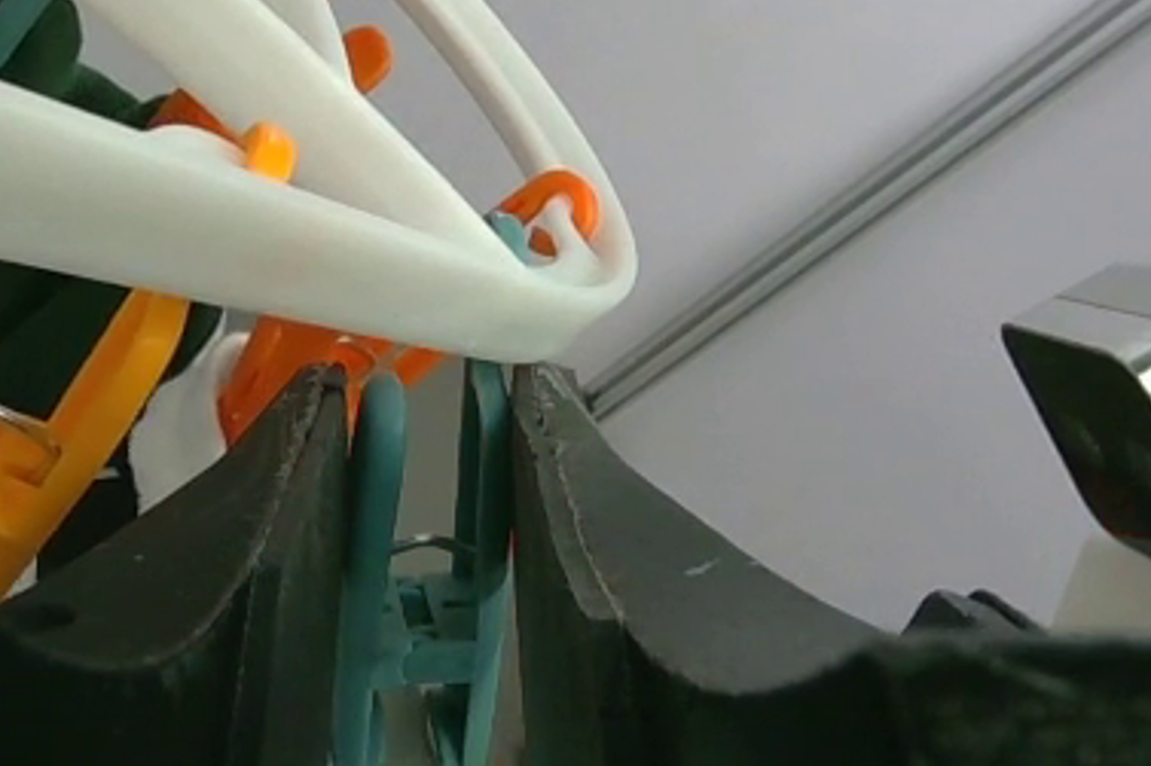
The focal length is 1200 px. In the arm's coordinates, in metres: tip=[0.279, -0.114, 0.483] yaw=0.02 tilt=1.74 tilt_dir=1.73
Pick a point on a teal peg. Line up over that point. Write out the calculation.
Teal peg: at (410, 651)
Going straight down, the gripper lands at: (425, 393)
Error right in the image ≈ 0.012 m
Error up in the image ≈ -0.024 m
Image right, in the arm's axes = (cos(yaw), sin(yaw)) = (cos(0.02), sin(0.02)) = (1.000, 0.020)
Image up, in the arm's axes = (-sin(yaw), cos(yaw)) = (-0.020, 1.000)
Move = error right · image right + error up · image up = 0.012 · (1.000, 0.020) + (-0.024) · (-0.020, 1.000) = (0.012, -0.024) m
New position = tip + move = (0.279, -0.114) + (0.012, -0.024) = (0.291, -0.138) m
Distance to move = √(0.012² + (-0.024)²) = 0.027 m
Lined up already (within 0.02 m)? 0.027 ≥ 0.02, so no
